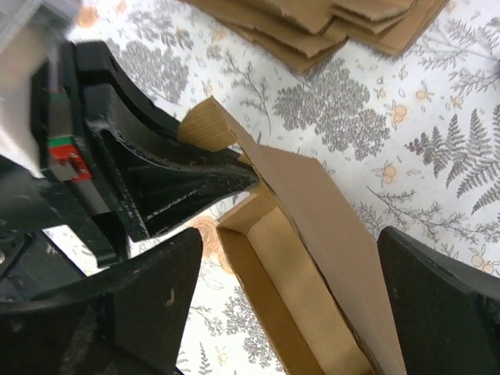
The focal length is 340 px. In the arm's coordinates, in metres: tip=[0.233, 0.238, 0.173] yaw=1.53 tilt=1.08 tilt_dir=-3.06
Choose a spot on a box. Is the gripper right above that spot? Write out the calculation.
Box: at (282, 251)
Spot straight below the gripper: (332, 245)
Offset right in the image ≈ -0.046 m
Offset up in the image ≈ -0.006 m
Image right, in the arm's axes = (cos(yaw), sin(yaw)) = (cos(1.53), sin(1.53)) = (0.041, 0.999)
Image up, in the arm's axes = (-sin(yaw), cos(yaw)) = (-0.999, 0.041)
Move = offset right × image right + offset up × image up = -0.046 × (0.041, 0.999) + (-0.006) × (-0.999, 0.041) = (0.004, -0.046) m
Goal = tip + move = (0.233, 0.238) + (0.004, -0.046) = (0.237, 0.192) m
Distance to move = √(0.004² + (-0.046)²) = 0.046 m
Lined up (within 0.02 m)? 0.046 ≥ 0.02, so no
